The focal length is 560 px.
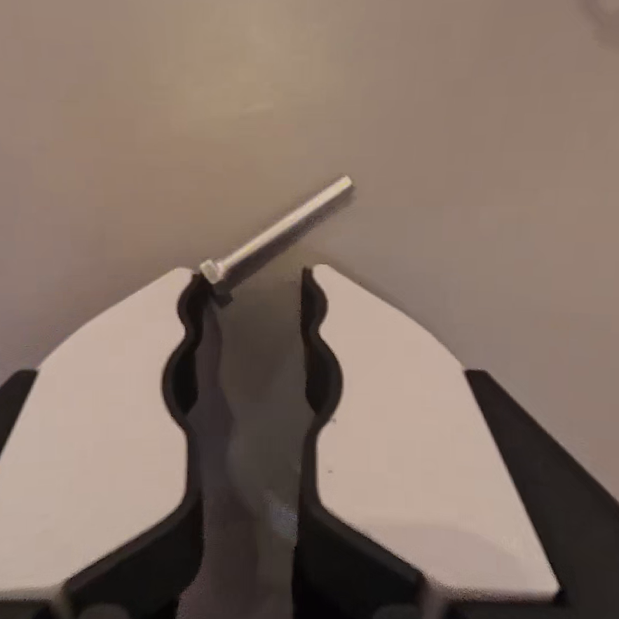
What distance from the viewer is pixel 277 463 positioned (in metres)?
0.14

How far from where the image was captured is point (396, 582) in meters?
0.07

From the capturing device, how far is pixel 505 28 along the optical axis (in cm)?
15.4

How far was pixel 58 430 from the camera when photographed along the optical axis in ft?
0.26

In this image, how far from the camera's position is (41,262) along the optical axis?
0.471 ft

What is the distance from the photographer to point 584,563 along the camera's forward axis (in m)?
0.07

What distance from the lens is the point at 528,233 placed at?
15.2cm

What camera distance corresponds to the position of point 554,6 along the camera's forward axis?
0.508 feet
